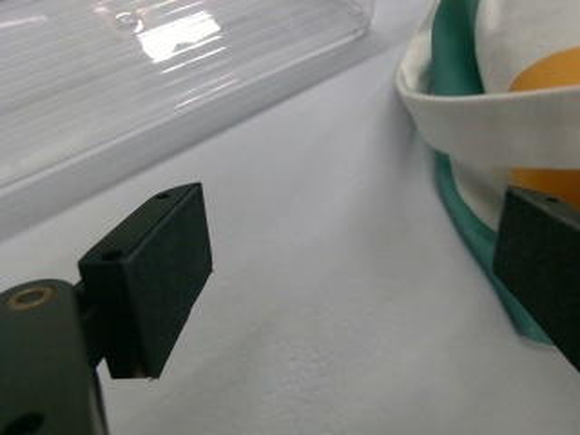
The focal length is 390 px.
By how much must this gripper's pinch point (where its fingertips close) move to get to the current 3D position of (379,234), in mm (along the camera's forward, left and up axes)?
(68, -26, -12)

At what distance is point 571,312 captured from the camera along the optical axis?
7.4 centimetres

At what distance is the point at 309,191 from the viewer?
0.610 ft

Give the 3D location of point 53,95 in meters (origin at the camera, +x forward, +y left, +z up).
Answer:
(0.212, 0.120, 0.063)

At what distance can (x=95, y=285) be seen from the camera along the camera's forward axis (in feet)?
0.241

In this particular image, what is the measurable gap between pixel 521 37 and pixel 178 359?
0.580ft

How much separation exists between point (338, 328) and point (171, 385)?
0.065 metres

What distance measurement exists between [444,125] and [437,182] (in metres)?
0.048

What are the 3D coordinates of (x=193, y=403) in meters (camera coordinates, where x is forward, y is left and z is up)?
(0.144, 0.034, -0.067)

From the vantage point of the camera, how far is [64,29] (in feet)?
0.771

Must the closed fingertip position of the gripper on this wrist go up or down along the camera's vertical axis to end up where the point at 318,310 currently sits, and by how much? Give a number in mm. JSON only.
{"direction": "down", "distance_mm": 42}

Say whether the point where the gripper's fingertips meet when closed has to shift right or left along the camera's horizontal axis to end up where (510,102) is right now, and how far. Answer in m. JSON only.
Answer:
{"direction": "right", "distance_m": 0.054}

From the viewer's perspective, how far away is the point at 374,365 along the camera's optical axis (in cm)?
14.9

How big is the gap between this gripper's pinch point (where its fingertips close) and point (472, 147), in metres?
0.064

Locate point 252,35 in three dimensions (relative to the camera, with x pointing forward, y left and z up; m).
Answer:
(0.235, 0.021, 0.108)

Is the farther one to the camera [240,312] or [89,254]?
[240,312]

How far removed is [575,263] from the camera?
74 millimetres

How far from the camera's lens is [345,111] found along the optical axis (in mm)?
209

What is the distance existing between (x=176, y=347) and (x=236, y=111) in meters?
0.119

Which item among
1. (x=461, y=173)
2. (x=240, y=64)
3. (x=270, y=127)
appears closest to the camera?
(x=461, y=173)

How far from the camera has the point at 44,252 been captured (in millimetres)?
172

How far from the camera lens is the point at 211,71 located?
221mm

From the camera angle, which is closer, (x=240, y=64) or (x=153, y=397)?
(x=153, y=397)

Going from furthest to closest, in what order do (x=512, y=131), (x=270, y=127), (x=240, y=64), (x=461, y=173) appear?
(x=240, y=64)
(x=270, y=127)
(x=461, y=173)
(x=512, y=131)

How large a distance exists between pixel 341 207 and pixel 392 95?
79 millimetres

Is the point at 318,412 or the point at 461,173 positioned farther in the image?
the point at 461,173

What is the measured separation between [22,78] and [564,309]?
0.257 meters
